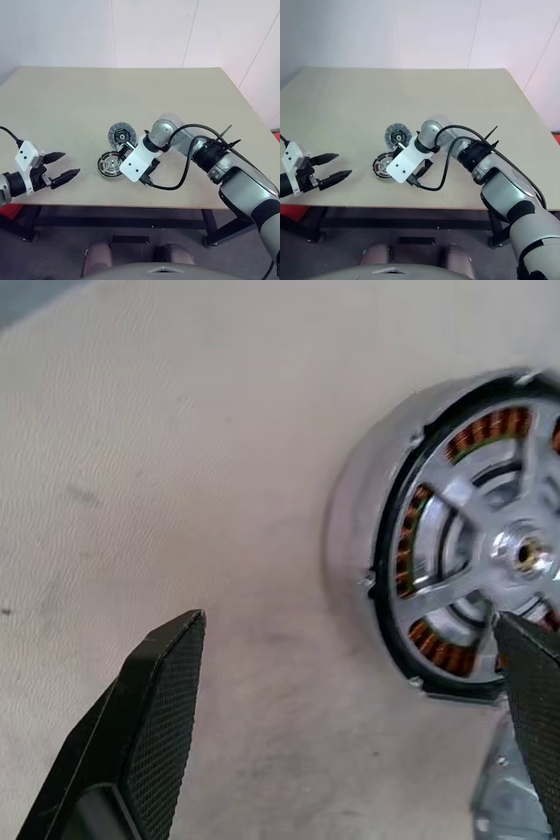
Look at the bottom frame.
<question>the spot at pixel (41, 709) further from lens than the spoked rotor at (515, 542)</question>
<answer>No</answer>
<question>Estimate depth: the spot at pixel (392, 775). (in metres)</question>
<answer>0.13 metres</answer>
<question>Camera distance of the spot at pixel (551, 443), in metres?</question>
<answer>0.12 metres</answer>
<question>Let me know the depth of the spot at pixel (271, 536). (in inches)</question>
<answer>4 inches</answer>
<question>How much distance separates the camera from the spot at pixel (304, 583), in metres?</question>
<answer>0.12 metres</answer>
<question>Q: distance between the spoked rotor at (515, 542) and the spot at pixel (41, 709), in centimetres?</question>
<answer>12 centimetres</answer>
